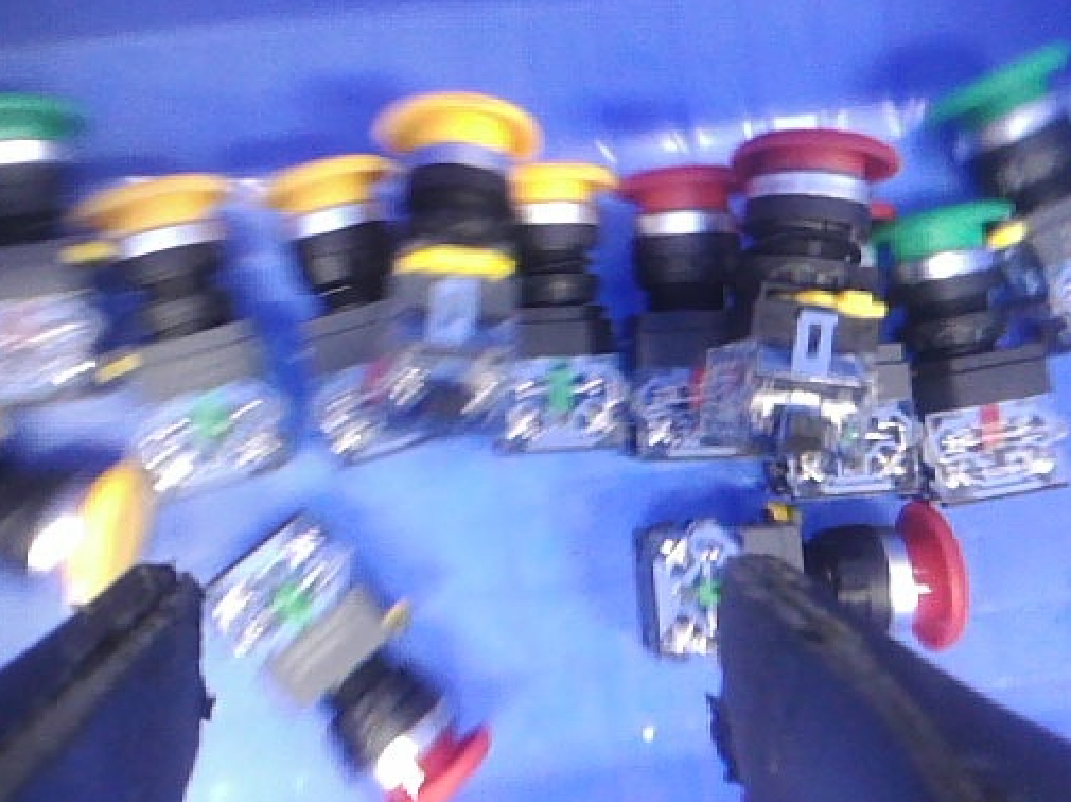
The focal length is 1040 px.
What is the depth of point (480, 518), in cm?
29.3
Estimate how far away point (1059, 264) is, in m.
0.274
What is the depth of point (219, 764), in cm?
28.3
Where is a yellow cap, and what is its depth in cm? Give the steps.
Location: (444, 117)
Edge pixels: (456, 142), (459, 91)
Span in pixels = sqrt((459 - 456)^2 + (142 - 91)^2) = 51 px
Actual span: about 1.2 cm
Distance = focal length * actual span / span in pixels = 1040 * 1.2 / 51 = 24.5 cm
